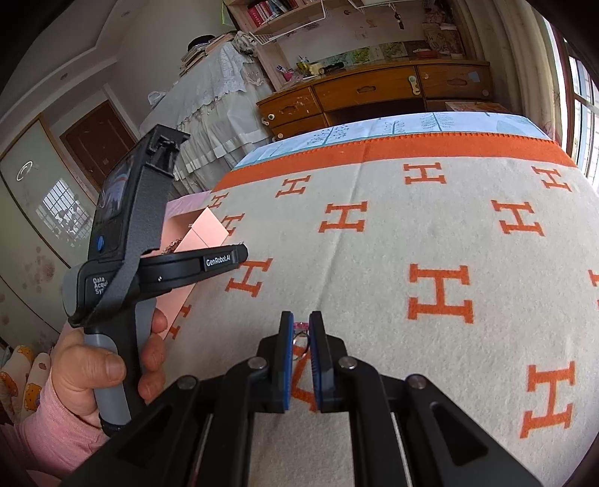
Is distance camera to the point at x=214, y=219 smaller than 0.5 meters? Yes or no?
yes
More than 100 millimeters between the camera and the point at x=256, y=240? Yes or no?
yes
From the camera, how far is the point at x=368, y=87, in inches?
30.0 inches
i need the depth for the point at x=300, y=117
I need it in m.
1.019 meters
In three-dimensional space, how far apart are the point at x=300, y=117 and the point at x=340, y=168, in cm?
95.1 centimeters
